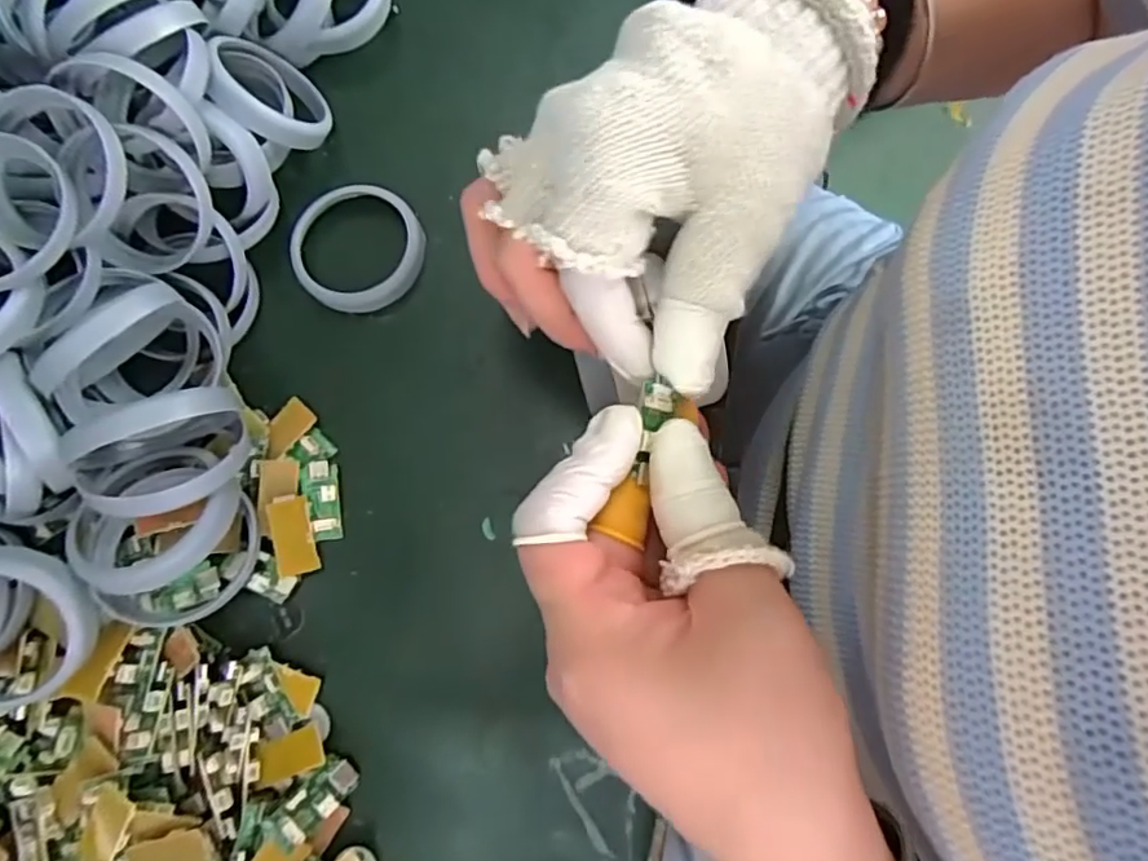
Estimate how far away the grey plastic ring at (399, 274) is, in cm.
33.2
